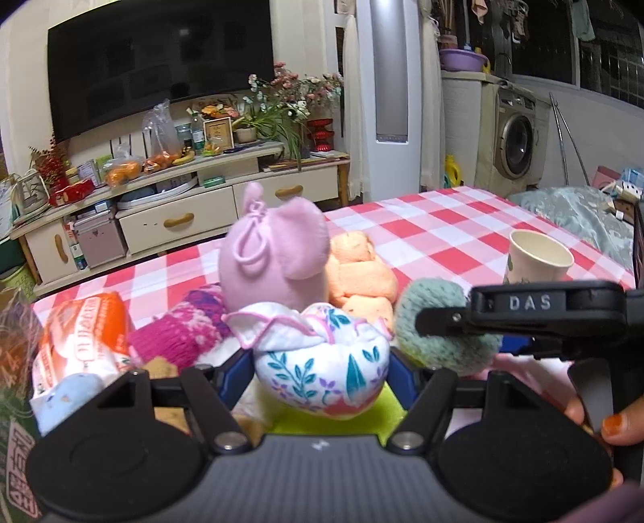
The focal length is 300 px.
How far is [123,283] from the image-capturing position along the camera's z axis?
1.153 ft

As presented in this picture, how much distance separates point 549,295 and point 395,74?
1.42m

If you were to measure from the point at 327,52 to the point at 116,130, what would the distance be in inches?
46.01

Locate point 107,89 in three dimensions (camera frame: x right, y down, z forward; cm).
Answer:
(-97.6, -88.2, 89.8)

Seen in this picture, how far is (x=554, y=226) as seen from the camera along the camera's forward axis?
0.43 metres

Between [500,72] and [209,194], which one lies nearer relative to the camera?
[209,194]

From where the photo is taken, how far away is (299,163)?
1.29m

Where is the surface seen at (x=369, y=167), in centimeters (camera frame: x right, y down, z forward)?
(24.1, -55.9, 137.6)

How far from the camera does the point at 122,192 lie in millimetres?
995

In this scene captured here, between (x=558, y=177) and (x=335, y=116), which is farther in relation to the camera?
(x=558, y=177)

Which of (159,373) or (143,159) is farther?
(143,159)

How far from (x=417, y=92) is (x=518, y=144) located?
35.18 inches

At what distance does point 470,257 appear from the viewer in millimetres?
349

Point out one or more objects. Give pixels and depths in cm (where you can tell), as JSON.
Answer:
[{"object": "orange packet", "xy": [80, 334], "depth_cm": 15.8}, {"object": "lime green cloth", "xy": [320, 421]}, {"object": "pink plush bunny", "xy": [273, 257], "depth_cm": 19.1}, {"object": "TV cabinet", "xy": [181, 201], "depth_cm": 112.6}]

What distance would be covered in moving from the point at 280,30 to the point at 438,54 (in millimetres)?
808

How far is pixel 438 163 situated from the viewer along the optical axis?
1.38m

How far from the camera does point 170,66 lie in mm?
985

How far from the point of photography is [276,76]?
123.5cm
